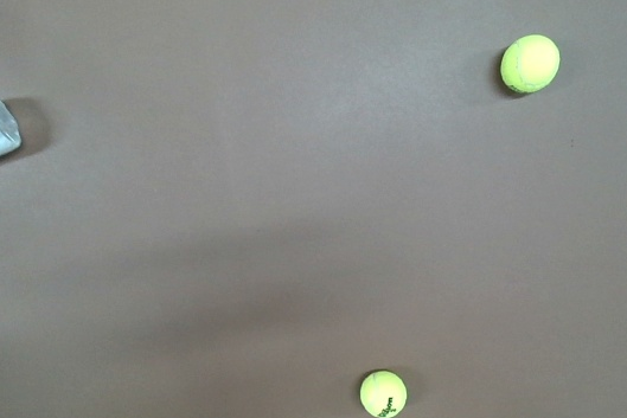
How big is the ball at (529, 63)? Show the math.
Physical size ≈ 6.6 cm
Edge pixels: (511, 45), (549, 82)
Size in pixels = √((549 - 511)² + (82 - 45)²) = 53 px
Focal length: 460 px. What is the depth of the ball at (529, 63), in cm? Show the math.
Depth = focal length · physical size / size in pixels = 460 · 6.6 / 53 = 57.3 cm
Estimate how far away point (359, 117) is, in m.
0.610
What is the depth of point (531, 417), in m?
0.723
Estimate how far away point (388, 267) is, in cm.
66.3
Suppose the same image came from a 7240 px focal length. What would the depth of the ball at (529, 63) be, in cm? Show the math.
Depth = focal length · physical size / size in pixels = 7240 · 6.6 / 53 = 901.6 cm
